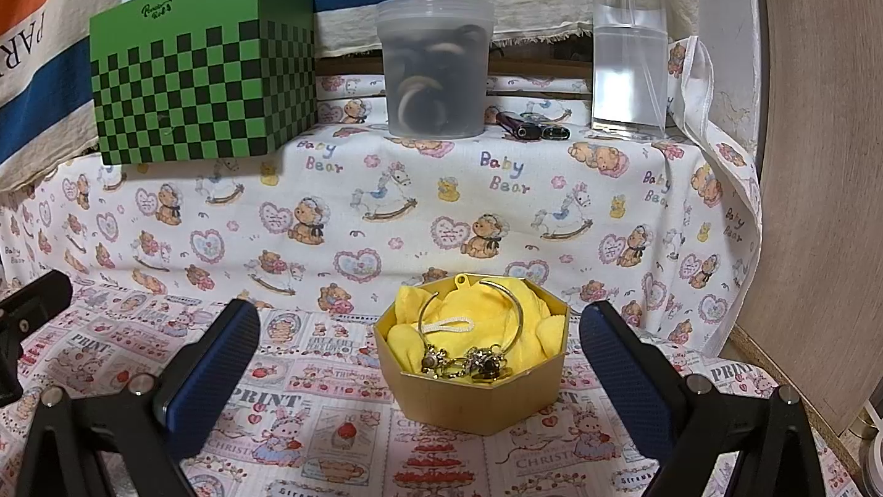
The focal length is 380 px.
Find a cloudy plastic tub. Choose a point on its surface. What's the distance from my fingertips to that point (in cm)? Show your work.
Where the fingertips would meet: at (424, 296), depth ≈ 12.9 cm
Cloudy plastic tub: at (433, 67), depth ≈ 25.7 cm
Ahead = object depth − fingertip depth = 25.7 − 12.9 = 12.8 cm
Right of the fingertips ≈ 0.8 cm
Down from the fingertips ≈ -12.5 cm
Distance = √(ahead² + right² + down²) = √(12.8² + 0.8² + (-12.5)²) = 17.9 cm
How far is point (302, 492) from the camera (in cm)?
13.8
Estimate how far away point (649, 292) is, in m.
0.270
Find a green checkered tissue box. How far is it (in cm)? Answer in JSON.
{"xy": [202, 73], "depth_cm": 21.9}
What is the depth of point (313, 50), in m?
0.334
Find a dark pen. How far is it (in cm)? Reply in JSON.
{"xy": [523, 128], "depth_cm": 27.1}
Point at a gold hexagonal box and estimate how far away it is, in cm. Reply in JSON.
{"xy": [473, 400], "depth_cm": 17.2}
